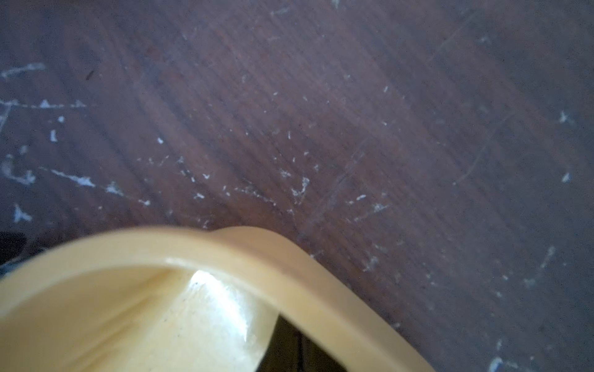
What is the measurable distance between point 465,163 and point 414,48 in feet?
0.183

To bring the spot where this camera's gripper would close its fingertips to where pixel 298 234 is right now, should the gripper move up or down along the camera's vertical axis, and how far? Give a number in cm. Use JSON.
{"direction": "up", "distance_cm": 2.7}

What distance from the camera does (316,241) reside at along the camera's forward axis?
0.100 m

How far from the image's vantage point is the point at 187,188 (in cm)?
10.3

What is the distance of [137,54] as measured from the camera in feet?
0.345

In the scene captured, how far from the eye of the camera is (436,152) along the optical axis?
9.8cm

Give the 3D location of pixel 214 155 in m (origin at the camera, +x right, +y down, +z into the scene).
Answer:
(-0.041, -0.012, 0.103)

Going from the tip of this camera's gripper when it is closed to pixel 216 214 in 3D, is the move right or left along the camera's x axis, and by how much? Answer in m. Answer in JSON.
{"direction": "left", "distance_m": 0.040}

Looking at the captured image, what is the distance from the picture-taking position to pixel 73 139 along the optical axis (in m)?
0.106

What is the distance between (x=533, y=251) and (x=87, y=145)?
0.723ft

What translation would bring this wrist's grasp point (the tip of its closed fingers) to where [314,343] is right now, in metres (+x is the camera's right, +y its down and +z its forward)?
(0.005, -0.005, -0.031)

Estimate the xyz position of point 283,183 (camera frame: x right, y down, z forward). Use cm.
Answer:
(-0.7, 0.0, 10.1)

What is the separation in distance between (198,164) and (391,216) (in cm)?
9.6

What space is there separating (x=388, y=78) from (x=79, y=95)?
155mm

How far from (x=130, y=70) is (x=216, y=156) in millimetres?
60

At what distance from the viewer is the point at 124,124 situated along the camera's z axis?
0.105 m

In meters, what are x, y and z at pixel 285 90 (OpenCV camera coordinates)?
(-0.006, -0.042, 0.101)

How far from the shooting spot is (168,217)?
0.103 meters

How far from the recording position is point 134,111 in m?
0.105

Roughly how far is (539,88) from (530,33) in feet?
0.080

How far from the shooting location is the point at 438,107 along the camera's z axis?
0.322ft

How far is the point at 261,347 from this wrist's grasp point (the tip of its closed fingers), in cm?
2.7
